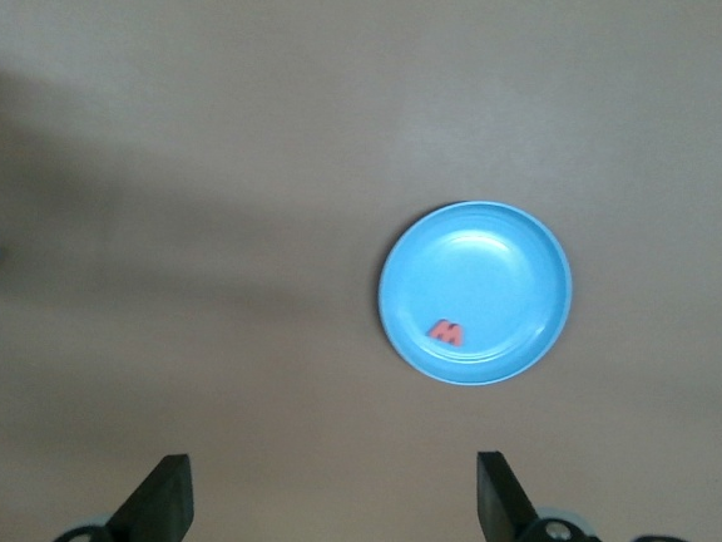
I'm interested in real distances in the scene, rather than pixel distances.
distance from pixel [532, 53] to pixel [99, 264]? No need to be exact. roughly 0.50 m
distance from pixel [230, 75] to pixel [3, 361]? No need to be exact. roughly 0.41 m
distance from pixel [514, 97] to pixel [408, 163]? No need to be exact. roughly 0.12 m
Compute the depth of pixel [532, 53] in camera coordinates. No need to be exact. I'd say 0.48 m.
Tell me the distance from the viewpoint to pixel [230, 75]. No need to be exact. Approximately 0.49 m.
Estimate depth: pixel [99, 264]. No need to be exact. 0.53 m, roughly.
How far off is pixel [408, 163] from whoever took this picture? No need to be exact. 0.50 m.
